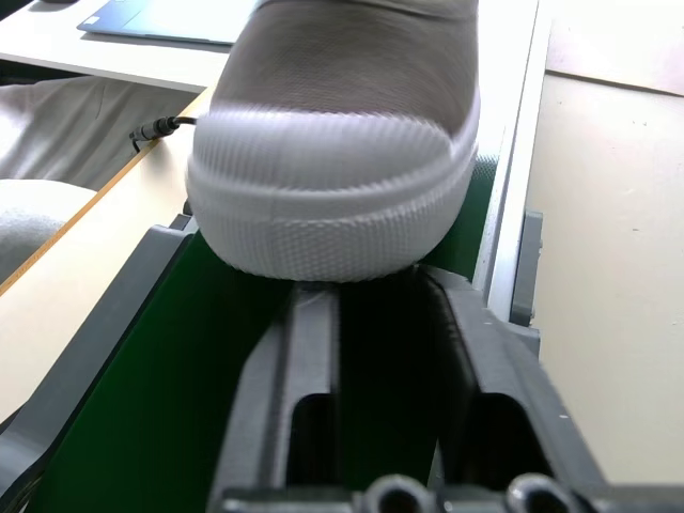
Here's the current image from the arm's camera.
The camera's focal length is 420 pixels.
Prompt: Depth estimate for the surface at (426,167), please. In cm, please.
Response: Approximately 7.3 centimetres

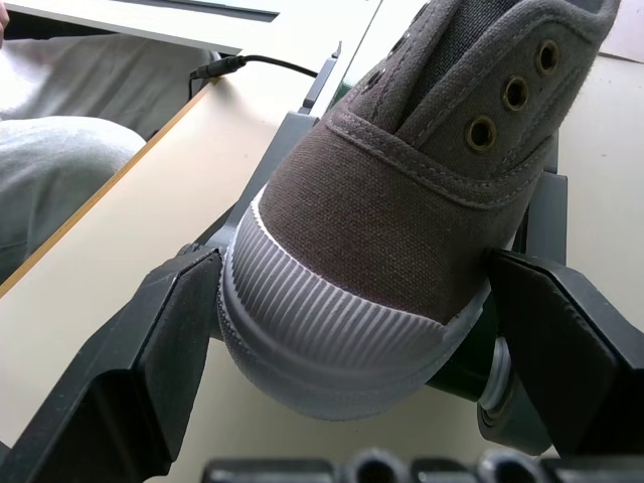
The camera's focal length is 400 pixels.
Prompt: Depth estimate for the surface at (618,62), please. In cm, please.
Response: Approximately 28.8 centimetres

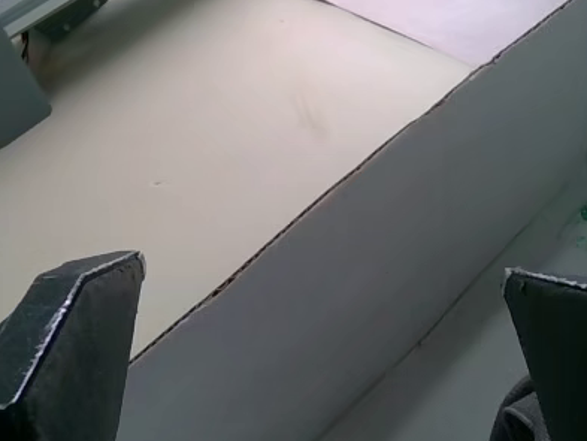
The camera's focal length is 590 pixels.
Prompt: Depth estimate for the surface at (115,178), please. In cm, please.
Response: Approximately 30.5 centimetres

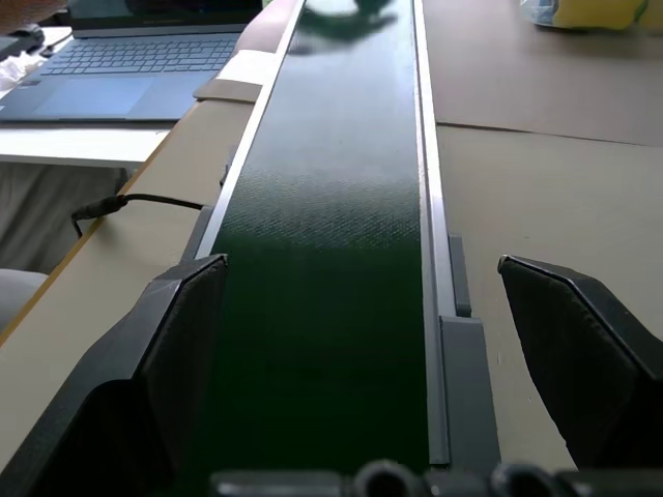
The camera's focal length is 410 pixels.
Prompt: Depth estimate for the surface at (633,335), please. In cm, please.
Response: Approximately 6.5 centimetres

